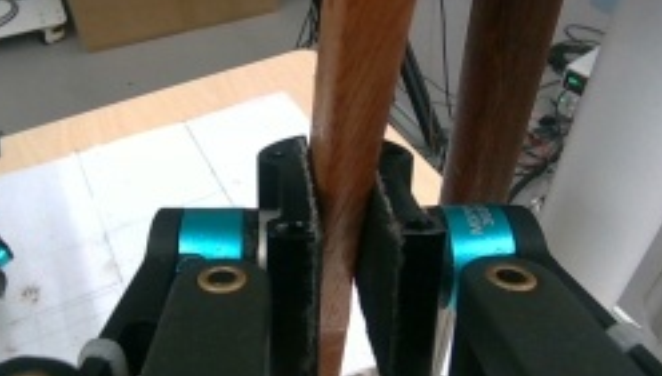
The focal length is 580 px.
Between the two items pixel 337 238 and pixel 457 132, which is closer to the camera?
pixel 337 238

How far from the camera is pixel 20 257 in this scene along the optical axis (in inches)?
20.86

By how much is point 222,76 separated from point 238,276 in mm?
737

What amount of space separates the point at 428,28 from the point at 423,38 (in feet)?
0.279

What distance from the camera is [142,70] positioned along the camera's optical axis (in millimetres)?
1852

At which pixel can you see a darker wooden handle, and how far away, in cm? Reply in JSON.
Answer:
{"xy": [519, 17], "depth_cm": 11.5}

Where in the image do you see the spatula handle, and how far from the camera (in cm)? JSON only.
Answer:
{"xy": [364, 17], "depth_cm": 7.2}

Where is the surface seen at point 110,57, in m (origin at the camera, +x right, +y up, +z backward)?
(-0.757, 0.450, -1.909)

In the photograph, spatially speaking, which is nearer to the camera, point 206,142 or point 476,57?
point 476,57

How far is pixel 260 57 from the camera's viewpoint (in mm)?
1931

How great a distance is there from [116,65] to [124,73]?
0.063 m

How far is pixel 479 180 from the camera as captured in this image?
14.3 centimetres

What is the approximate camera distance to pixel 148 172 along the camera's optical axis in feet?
2.032

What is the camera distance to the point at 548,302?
0.225 feet

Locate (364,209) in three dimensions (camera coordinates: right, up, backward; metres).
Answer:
(0.005, -0.003, -0.094)

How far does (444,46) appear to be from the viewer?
198.7 centimetres

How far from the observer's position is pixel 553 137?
1.693 m

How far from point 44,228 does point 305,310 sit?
555 millimetres

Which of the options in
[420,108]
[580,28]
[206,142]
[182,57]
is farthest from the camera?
[580,28]
